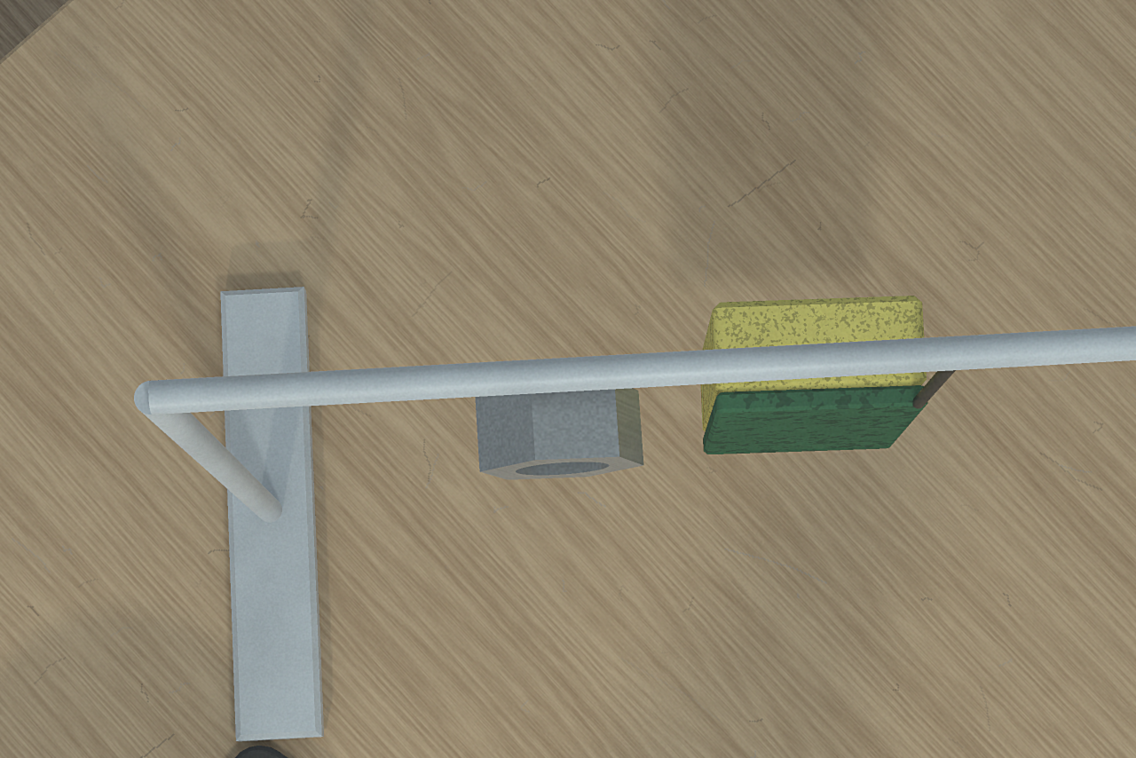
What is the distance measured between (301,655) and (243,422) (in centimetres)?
8.5

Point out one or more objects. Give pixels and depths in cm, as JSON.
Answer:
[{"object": "nut", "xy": [559, 433], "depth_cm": 65.5}]

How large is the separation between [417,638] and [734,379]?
0.29 m

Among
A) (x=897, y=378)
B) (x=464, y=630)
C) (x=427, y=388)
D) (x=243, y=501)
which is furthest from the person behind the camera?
(x=464, y=630)

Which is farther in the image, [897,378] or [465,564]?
[465,564]

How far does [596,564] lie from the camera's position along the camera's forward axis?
2.984ft

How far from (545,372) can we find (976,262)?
32.6 cm

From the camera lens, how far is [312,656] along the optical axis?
89.3cm

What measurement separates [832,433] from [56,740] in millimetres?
308

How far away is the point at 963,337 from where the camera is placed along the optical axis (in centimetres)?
64.6

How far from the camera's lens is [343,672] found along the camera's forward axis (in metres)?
0.90

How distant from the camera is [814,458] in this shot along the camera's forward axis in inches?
36.05

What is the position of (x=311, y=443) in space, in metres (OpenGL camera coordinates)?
(-0.092, -0.023, -0.910)

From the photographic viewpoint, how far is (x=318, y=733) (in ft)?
2.92

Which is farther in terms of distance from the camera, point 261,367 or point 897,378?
point 261,367

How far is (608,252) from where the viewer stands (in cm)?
92.8

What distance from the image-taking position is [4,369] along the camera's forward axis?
3.022 ft

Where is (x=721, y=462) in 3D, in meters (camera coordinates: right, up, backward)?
(0.055, -0.030, -0.915)
